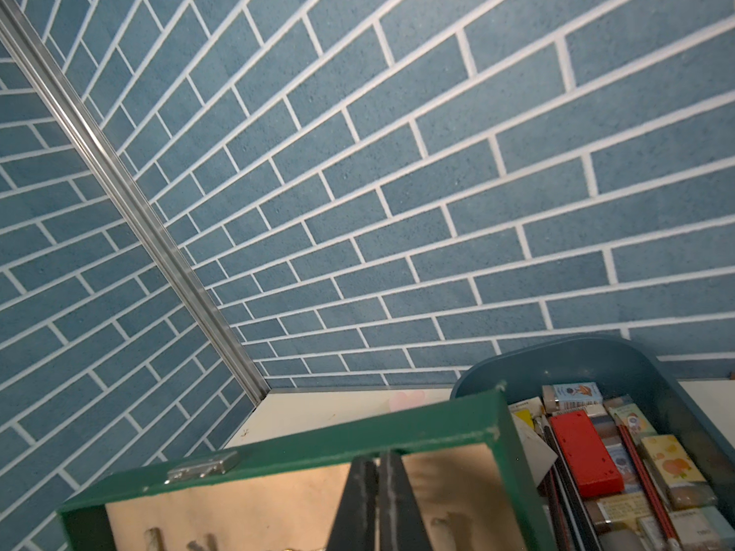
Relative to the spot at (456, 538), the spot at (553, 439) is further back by 17 centimetres.
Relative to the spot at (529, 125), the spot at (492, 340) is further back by 12 centimetres.
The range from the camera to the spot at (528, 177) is 30 centimetres.
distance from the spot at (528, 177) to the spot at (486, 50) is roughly 10 centimetres
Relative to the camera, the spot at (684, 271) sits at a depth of 28 centimetres.
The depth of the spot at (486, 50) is 27 centimetres.
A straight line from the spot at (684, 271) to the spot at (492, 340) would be 18 centimetres long.
